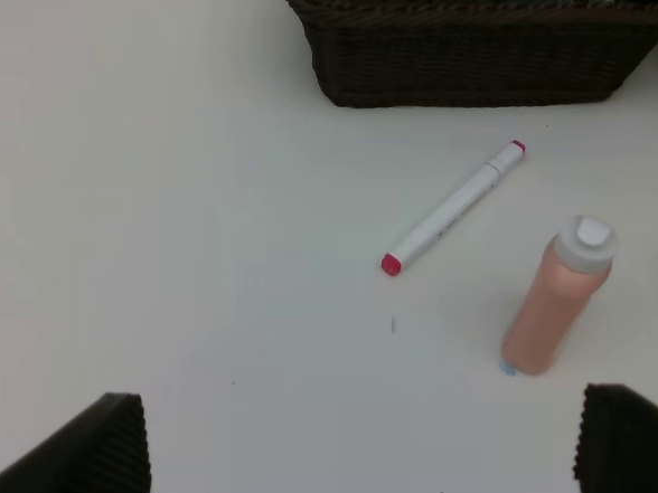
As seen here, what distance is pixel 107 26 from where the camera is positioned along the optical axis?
54.0 cm

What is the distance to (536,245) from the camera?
1.524 feet

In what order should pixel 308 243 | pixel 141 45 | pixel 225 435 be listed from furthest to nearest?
pixel 141 45 > pixel 308 243 > pixel 225 435

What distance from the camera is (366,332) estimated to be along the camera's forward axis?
0.421m

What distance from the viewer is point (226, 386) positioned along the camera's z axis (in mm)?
401

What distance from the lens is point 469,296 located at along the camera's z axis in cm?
43.8

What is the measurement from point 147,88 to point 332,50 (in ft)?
0.491

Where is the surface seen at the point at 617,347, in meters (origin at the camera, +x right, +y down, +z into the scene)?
(0.183, 0.064, 0.431)

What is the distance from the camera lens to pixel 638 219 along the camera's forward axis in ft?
1.568

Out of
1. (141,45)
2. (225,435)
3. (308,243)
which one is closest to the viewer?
(225,435)

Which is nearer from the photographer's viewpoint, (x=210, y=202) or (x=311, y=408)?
(x=311, y=408)

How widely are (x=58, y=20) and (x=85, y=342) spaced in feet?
0.910

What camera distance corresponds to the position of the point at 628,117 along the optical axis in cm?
52.6

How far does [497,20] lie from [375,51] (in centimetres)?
8.1

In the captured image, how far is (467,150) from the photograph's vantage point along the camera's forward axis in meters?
0.500

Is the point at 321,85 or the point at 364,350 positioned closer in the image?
the point at 364,350

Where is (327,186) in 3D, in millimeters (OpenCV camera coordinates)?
(-1, -42, 475)

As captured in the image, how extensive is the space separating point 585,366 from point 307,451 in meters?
0.181

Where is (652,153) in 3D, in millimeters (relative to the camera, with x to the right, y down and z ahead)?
(243, -70, 509)

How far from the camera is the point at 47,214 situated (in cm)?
45.1

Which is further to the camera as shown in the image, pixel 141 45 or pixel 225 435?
pixel 141 45

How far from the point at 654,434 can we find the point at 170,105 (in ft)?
1.493

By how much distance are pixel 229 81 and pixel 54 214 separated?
0.532 feet
